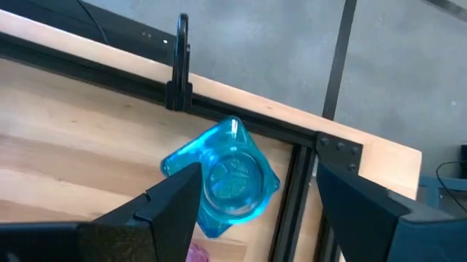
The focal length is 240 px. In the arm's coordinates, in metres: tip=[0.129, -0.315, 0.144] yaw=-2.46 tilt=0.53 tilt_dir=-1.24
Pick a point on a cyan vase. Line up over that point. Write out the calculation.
Cyan vase: at (222, 178)
Going straight down, the gripper lands at: (247, 170)
Gap right in the image: about -0.014 m
Gap up in the image: about -0.006 m
Image right, in the arm's axes = (cos(yaw), sin(yaw)) = (cos(-2.46), sin(-2.46)) = (-0.777, -0.630)
Image up, in the arm's axes = (-sin(yaw), cos(yaw)) = (0.630, -0.777)
Move = gap right * image right + gap up * image up = -0.014 * (-0.777, -0.630) + (-0.006) * (0.630, -0.777) = (0.007, 0.013) m
Target = tip + move = (0.129, -0.315) + (0.007, 0.013) = (0.136, -0.302) m
Length of the move = sqrt(0.007^2 + 0.013^2) = 0.015 m
Lined up before moving (within 0.02 m)? 0.015 < 0.02, so yes
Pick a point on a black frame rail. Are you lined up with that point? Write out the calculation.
Black frame rail: at (292, 131)
Going straight down, the gripper lands at: (247, 170)
Gap right in the image: about 0.079 m
Gap up in the image: about 0.039 m
Image right, in the arm's axes = (cos(yaw), sin(yaw)) = (cos(-2.46), sin(-2.46)) = (-0.777, -0.630)
Image up, in the arm's axes = (-sin(yaw), cos(yaw)) = (0.630, -0.777)
Move = gap right * image right + gap up * image up = 0.079 * (-0.777, -0.630) + 0.039 * (0.630, -0.777) = (-0.037, -0.080) m
Target = tip + move = (0.129, -0.315) + (-0.037, -0.080) = (0.092, -0.395) m
Length of the move = sqrt((-0.037)^2 + (-0.080)^2) = 0.088 m
Lined up (within 0.02 m)? 0.088 >= 0.02, so no
